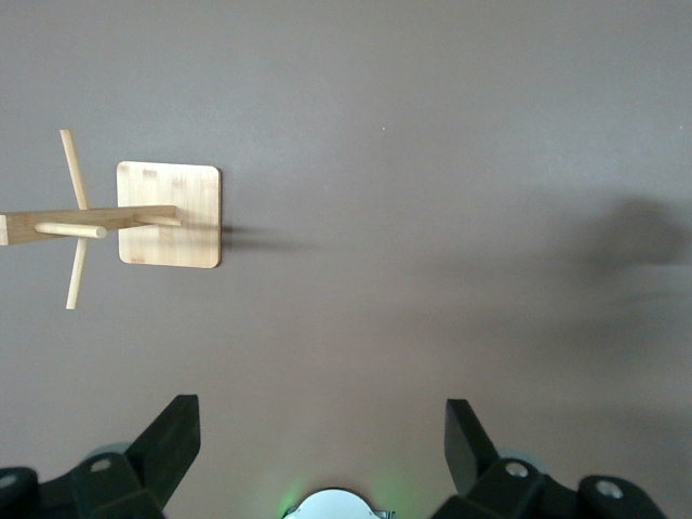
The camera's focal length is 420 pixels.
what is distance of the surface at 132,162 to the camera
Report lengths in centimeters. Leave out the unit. 64.7
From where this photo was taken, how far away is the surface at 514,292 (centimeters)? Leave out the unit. 68.1
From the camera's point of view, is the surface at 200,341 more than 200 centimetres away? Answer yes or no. no
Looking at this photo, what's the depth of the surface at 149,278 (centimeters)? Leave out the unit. 68.3
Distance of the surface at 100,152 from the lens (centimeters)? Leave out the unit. 65.2
